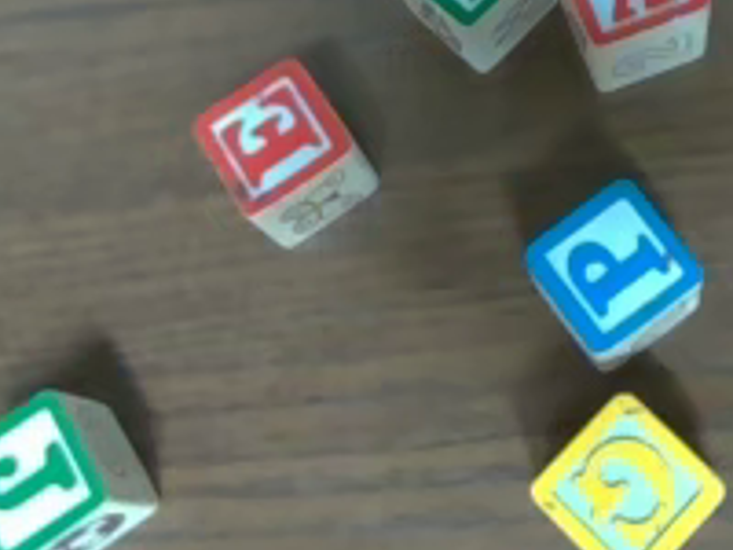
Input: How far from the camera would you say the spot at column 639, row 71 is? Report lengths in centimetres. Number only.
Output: 29.2
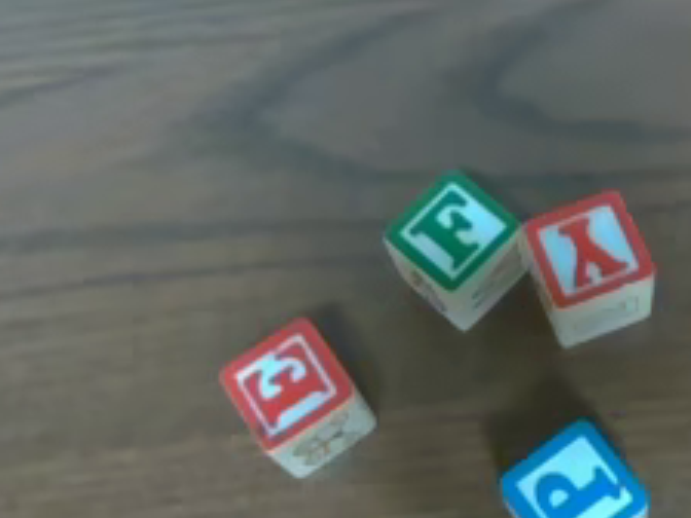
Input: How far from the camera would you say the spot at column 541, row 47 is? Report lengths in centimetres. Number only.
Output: 35.0
